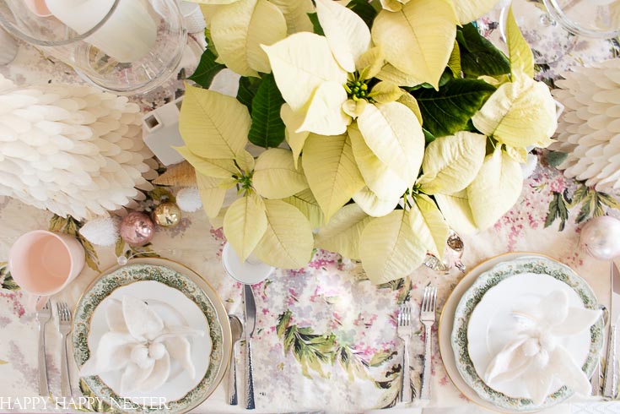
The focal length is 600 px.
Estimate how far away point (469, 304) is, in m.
1.045
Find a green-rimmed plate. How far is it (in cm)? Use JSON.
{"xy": [477, 296], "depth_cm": 104.6}
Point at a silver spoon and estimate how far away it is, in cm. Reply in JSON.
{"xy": [598, 364], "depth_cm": 108.0}
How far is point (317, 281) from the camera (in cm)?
106.2
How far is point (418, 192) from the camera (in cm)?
70.4
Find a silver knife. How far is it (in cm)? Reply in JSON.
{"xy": [249, 343], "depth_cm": 105.1}
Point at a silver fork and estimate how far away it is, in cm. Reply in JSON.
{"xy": [428, 328], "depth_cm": 105.9}
